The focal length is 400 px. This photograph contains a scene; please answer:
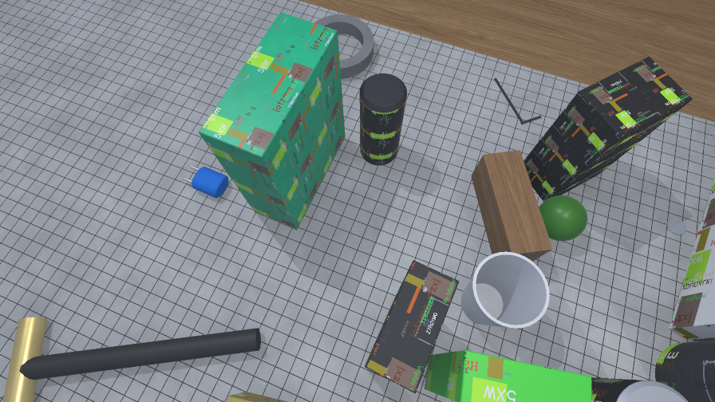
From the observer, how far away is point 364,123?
47.3 centimetres

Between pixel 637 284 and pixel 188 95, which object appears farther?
pixel 188 95

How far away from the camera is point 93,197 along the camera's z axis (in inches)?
21.31

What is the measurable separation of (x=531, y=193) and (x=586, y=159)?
0.070 metres

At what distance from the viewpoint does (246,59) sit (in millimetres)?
629

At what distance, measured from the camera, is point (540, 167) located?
0.505 metres

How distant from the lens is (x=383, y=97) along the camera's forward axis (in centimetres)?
43.7

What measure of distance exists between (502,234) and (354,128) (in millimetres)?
253

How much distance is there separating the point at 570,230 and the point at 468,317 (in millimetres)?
157

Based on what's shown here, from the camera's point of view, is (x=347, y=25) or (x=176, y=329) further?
(x=347, y=25)

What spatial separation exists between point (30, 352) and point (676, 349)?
0.717 metres

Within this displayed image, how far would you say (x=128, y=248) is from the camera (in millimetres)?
513

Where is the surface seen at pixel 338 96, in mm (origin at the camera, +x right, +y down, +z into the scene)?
(-22, -124, 473)

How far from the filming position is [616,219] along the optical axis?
0.521 m

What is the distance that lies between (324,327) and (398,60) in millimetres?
415

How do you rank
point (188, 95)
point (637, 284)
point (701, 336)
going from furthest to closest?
point (188, 95) > point (637, 284) > point (701, 336)

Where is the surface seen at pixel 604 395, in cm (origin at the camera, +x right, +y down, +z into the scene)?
(22.9, 18.0, 36.8)

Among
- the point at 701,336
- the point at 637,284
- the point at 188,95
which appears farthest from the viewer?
the point at 188,95

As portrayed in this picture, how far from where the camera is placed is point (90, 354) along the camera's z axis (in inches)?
17.42

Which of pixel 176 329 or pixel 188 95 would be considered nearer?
pixel 176 329

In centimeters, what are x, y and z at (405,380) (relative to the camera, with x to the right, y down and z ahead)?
(3.6, 13.4, 29.7)

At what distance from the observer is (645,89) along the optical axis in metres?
0.394

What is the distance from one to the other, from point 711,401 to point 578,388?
202mm
